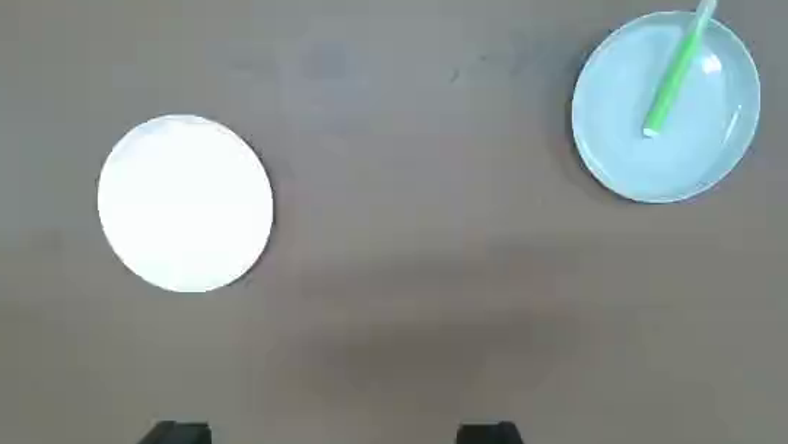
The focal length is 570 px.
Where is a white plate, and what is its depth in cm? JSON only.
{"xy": [186, 202], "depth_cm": 59.9}
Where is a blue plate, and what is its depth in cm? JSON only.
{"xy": [617, 121], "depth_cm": 57.0}
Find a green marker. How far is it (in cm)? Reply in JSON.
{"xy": [680, 67], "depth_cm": 54.6}
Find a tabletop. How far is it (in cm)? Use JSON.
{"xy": [371, 352], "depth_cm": 62.6}
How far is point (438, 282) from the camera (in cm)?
61.0
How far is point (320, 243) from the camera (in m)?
0.606
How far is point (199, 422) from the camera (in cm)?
64.6
